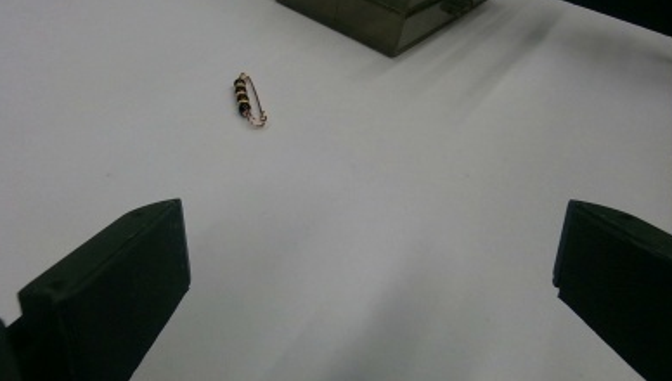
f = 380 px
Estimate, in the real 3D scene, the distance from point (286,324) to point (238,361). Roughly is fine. 2 centimeters
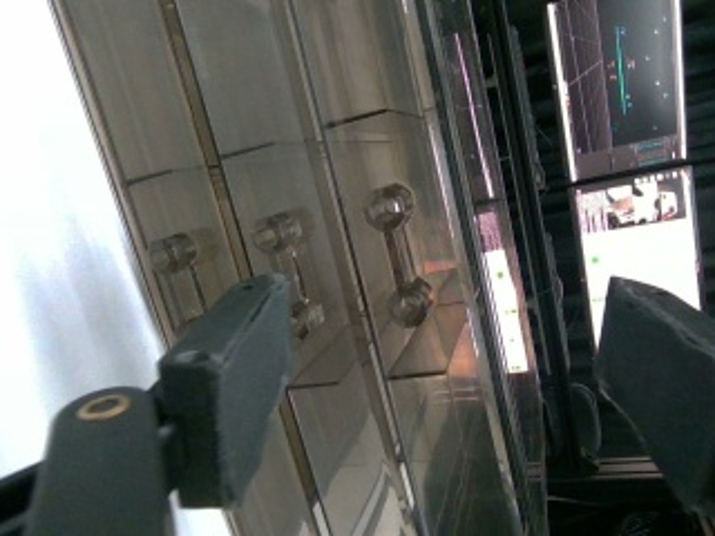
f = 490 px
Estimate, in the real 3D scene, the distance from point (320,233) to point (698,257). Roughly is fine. 165 centimeters
